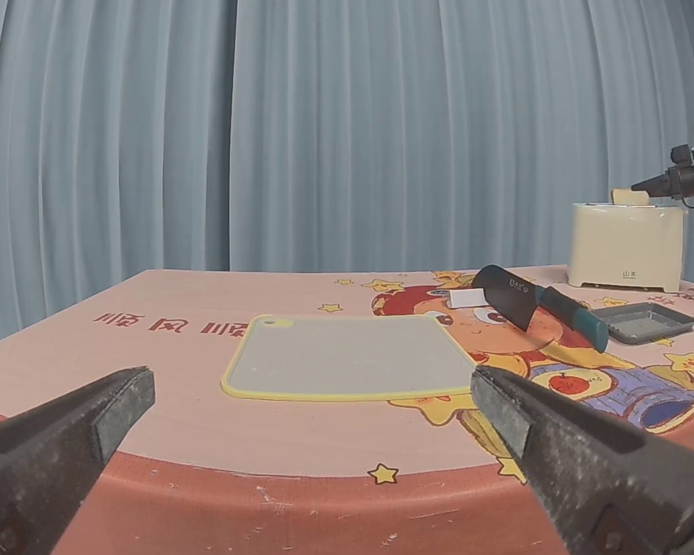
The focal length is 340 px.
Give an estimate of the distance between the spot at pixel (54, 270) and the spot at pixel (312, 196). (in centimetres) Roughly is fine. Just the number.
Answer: 115
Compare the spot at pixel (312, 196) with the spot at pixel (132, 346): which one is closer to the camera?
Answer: spot at pixel (132, 346)
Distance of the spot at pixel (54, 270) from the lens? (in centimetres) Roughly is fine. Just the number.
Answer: 116
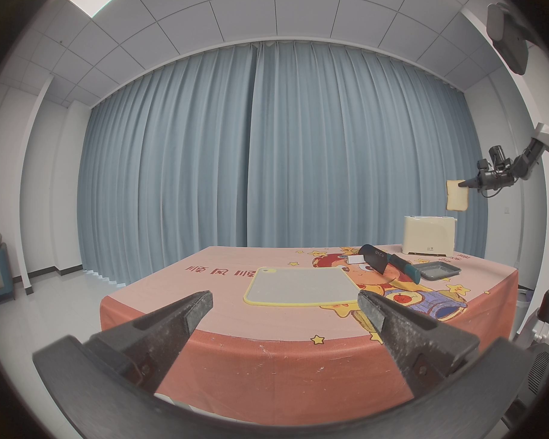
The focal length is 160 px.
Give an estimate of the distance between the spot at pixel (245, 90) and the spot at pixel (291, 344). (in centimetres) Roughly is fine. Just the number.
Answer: 172
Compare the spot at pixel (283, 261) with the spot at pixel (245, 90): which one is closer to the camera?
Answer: spot at pixel (283, 261)
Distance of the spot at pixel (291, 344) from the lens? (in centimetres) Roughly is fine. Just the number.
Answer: 18
